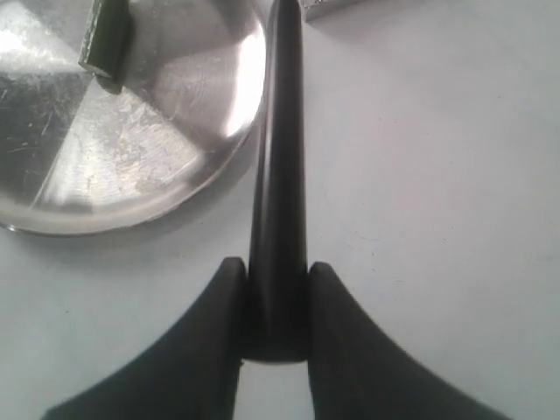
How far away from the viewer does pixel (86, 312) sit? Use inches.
~11.4 inches.
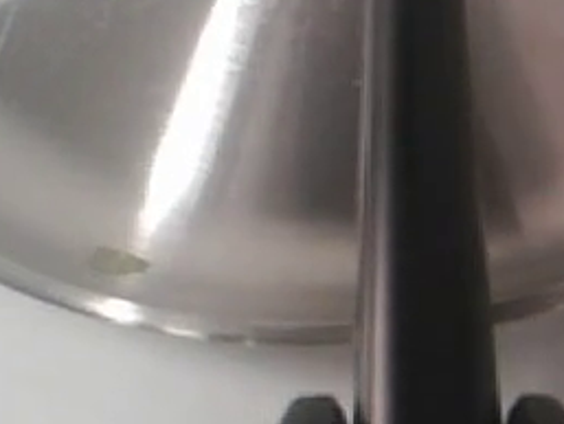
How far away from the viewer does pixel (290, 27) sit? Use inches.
~8.0 inches.
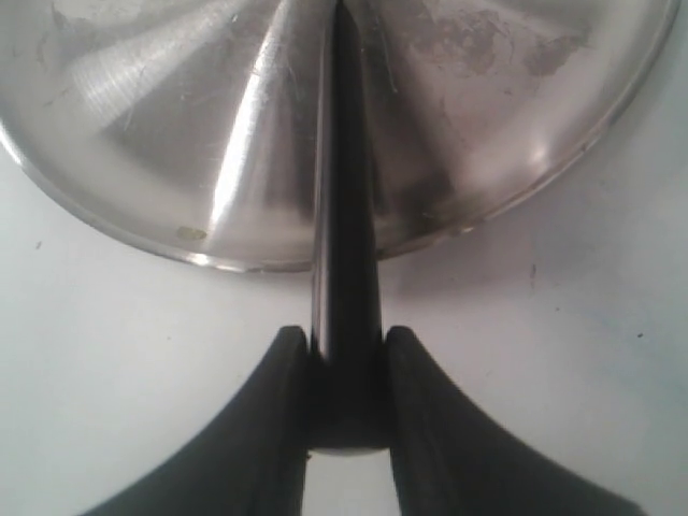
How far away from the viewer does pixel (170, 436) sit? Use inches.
~6.5 inches.
